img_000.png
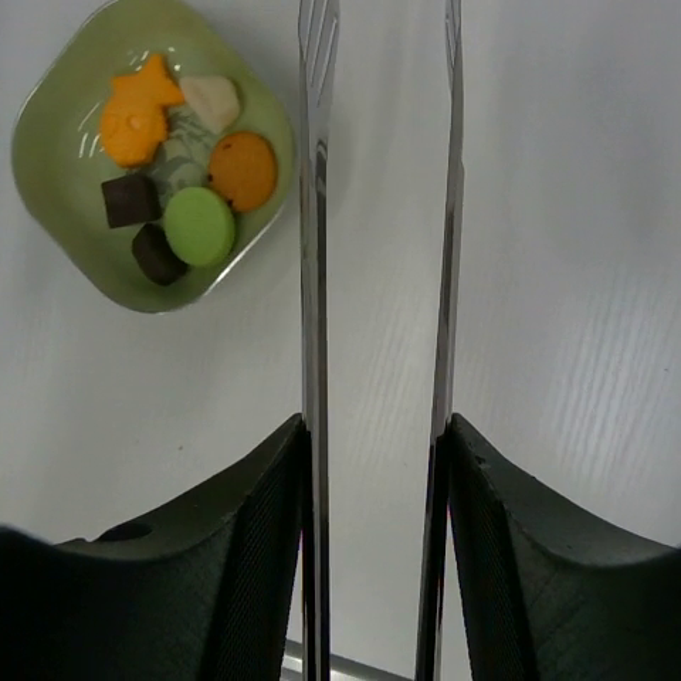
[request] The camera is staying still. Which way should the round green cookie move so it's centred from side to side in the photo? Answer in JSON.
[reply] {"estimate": "right"}
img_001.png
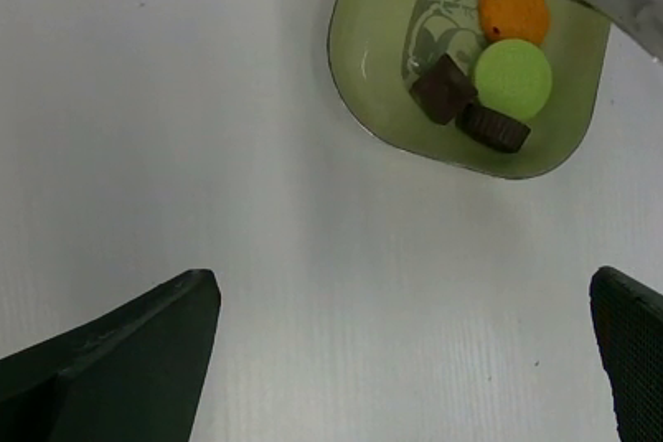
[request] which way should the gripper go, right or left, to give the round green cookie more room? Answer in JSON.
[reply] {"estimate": "left"}
